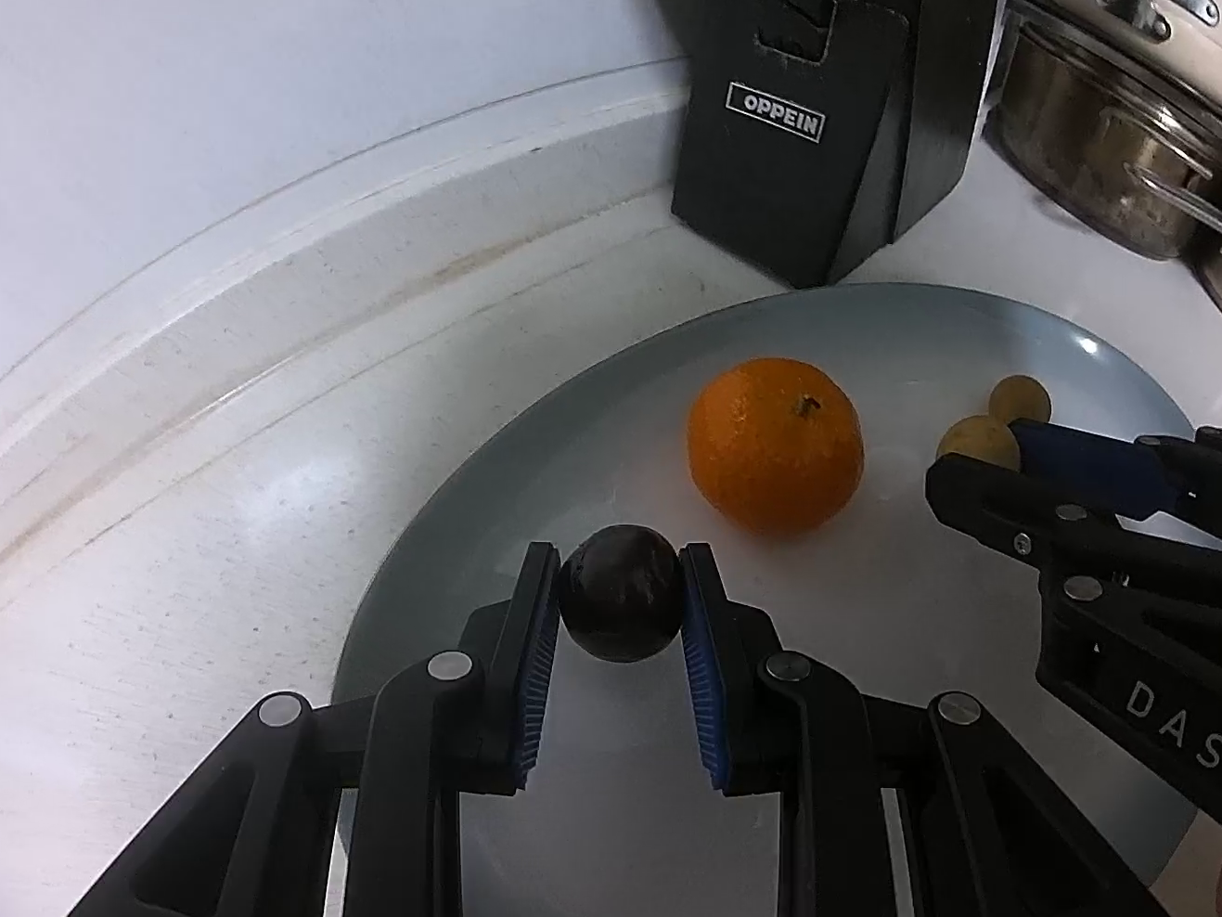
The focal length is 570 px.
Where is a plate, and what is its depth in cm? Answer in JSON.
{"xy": [622, 875], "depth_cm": 9.9}
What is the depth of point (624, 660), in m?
0.112
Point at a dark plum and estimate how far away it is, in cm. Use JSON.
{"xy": [622, 595], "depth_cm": 10.2}
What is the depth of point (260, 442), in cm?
18.0
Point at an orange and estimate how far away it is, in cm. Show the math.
Pixel: (771, 432)
Endpoints: (775, 358), (775, 535)
Apparent size = 535 − 358 = 177 px
Actual size ≈ 4.4 cm
Depth = focal length × actual size ÷ apparent size = 570 × 4.4 ÷ 177 = 14.2 cm
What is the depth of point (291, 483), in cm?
17.0
